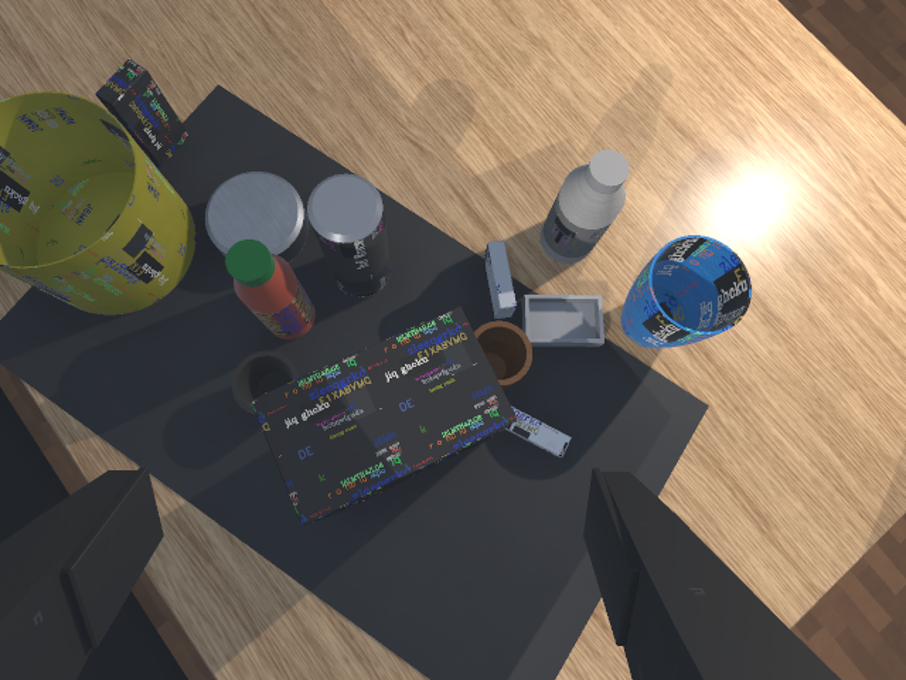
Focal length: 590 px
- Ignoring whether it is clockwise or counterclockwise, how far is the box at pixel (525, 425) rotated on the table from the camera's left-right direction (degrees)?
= 27
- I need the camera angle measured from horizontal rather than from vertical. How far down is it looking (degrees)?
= 76
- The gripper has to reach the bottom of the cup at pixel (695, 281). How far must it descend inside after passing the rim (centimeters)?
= 10.4
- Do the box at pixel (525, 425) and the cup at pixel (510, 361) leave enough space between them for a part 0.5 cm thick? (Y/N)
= Y
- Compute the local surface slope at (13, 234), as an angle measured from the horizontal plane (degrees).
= 90
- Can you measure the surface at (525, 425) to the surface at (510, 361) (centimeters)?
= 5.6
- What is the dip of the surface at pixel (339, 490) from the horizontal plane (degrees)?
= 0
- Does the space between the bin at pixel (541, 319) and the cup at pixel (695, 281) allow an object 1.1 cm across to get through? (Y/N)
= Y
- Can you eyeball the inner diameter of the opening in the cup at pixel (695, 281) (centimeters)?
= 7.5
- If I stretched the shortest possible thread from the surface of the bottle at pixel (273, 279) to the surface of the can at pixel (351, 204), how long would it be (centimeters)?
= 2.7
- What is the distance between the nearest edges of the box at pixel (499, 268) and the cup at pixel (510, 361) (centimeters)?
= 2.3
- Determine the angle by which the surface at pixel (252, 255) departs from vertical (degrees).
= 90
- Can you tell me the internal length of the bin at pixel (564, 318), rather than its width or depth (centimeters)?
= 6.3
